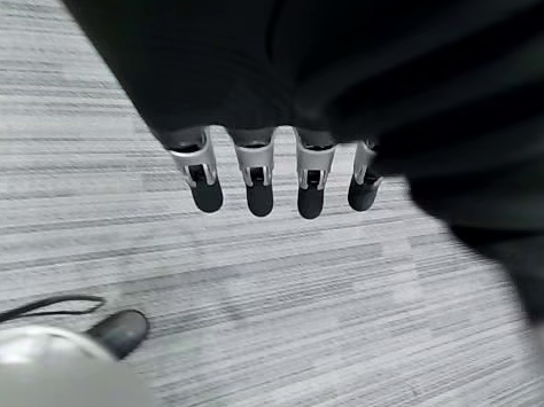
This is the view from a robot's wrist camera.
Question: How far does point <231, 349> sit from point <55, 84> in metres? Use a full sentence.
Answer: Point <55, 84> and point <231, 349> sit about 0.517 m from each other.

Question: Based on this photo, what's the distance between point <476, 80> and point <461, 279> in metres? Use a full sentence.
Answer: The vector from point <476, 80> to point <461, 279> has a length of 0.951 m.

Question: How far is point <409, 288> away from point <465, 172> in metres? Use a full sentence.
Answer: Going straight from point <409, 288> to point <465, 172> covers 0.791 m.

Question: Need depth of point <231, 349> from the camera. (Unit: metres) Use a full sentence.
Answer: Point <231, 349> lies at roughly 0.616 m from the camera.

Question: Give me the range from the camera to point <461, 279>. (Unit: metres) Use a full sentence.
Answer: Relative to the camera, point <461, 279> sits at a depth of 0.866 m.

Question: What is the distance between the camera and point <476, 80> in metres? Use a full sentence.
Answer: Point <476, 80> lies at roughly 0.060 m from the camera.

